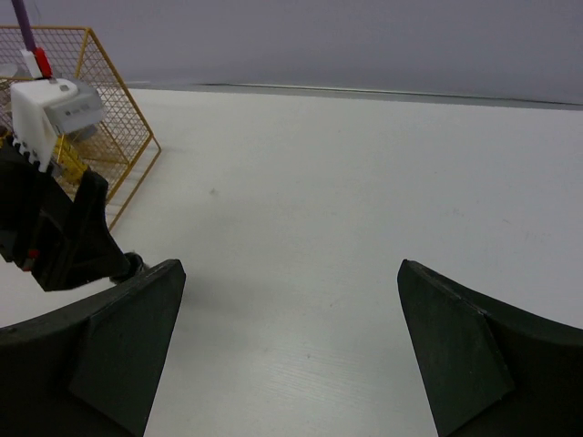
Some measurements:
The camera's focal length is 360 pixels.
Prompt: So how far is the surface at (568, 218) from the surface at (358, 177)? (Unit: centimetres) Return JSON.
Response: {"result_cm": 28.5}

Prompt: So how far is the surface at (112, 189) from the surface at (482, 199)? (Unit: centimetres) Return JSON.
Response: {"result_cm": 57.5}

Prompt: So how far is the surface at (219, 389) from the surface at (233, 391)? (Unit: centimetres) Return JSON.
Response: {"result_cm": 1.7}

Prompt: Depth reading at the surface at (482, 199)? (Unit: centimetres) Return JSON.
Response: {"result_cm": 50.5}

